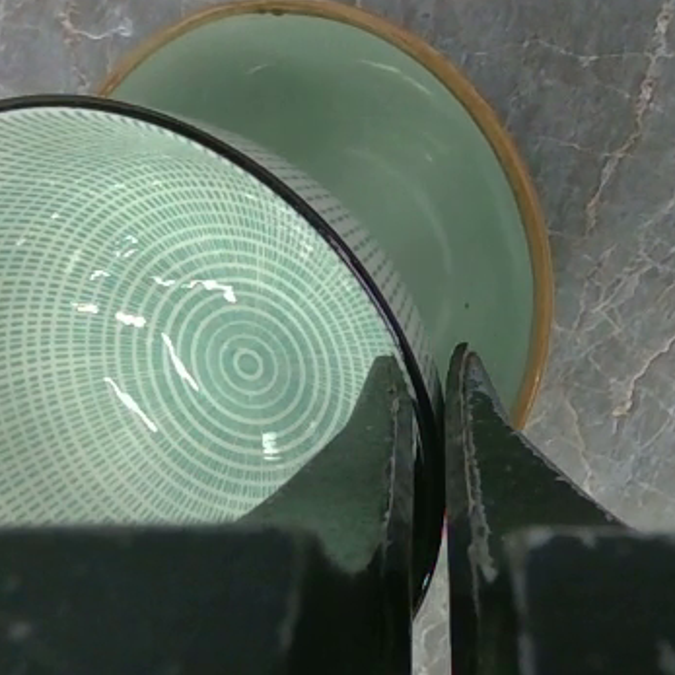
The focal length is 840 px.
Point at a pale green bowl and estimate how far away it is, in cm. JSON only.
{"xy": [284, 69], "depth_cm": 15.8}
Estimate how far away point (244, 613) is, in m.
0.032
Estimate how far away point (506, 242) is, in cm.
16.0
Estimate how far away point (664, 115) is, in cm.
20.5
